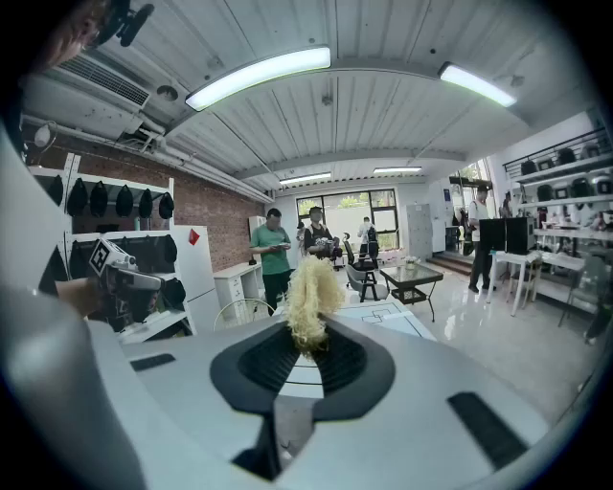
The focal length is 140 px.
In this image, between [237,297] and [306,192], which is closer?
[237,297]

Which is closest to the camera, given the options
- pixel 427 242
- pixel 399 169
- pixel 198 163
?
pixel 198 163

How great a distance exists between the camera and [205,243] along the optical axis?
1.666 meters

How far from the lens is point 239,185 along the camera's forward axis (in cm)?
295.0

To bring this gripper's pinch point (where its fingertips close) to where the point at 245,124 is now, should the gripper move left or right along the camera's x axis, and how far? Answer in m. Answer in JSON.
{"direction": "left", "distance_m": 0.857}

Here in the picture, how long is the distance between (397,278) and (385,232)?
3641mm

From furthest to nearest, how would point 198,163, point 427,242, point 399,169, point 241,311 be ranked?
point 427,242 > point 399,169 > point 241,311 > point 198,163

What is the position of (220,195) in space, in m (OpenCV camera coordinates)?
(-1.839, -0.997, 2.794)

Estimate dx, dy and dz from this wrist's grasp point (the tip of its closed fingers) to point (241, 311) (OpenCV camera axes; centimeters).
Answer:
(-110.8, 117.1, 215.6)

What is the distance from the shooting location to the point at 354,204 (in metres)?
4.788

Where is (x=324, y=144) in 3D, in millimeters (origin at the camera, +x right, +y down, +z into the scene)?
(354, -1845, 2443)

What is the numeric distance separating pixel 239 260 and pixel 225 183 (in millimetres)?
1830

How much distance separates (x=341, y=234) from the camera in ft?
16.137

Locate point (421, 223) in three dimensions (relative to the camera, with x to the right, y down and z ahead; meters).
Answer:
(3.592, -0.562, 3.744)

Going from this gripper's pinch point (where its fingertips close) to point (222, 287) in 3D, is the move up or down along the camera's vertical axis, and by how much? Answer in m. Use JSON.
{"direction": "down", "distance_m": 0.715}

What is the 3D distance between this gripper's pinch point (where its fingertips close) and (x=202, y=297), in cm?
201.0

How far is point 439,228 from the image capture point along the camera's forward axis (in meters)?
3.609

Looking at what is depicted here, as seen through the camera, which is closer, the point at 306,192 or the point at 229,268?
the point at 229,268

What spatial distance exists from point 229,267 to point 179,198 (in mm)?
1732

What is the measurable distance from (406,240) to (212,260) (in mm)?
5179

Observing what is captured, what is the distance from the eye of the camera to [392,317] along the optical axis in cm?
64.8

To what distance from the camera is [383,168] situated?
9.224 ft

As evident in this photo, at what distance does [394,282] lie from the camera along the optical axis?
1.464 m

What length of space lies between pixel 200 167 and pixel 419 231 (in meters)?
5.586

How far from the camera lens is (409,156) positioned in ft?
8.042

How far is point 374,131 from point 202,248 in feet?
10.614
